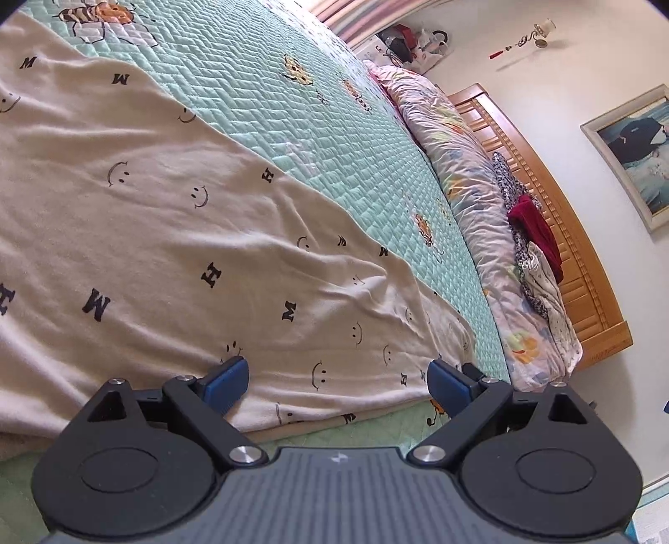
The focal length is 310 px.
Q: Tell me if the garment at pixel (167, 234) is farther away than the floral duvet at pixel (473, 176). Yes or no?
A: no
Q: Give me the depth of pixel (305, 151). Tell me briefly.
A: It's 31 cm away.
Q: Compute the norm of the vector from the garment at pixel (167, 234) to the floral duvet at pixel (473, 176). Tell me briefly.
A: About 107 cm.
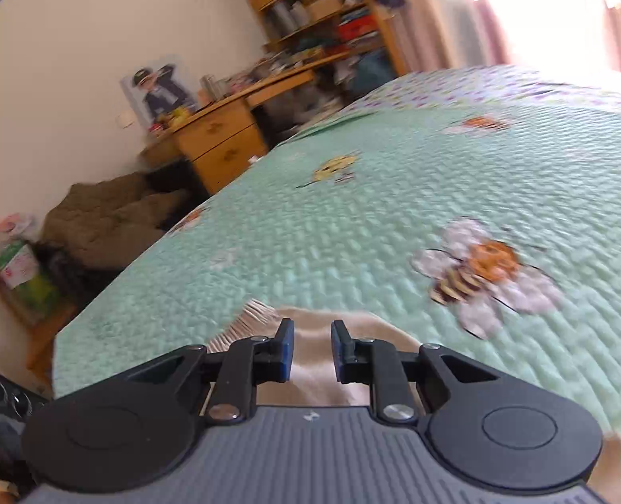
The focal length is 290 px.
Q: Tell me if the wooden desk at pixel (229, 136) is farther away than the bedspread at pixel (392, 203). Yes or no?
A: yes
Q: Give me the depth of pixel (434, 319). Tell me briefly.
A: It's 21 cm away.
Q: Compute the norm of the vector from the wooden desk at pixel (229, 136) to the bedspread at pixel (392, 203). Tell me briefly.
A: About 124 cm.
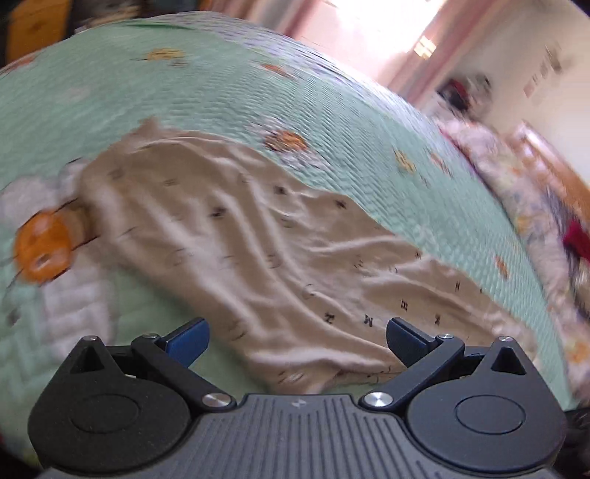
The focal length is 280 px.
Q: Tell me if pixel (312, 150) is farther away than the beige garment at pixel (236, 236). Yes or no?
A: yes
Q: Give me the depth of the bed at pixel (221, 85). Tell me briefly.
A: It's 42 cm away.
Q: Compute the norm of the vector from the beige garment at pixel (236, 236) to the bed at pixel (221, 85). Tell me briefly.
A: About 37 cm.
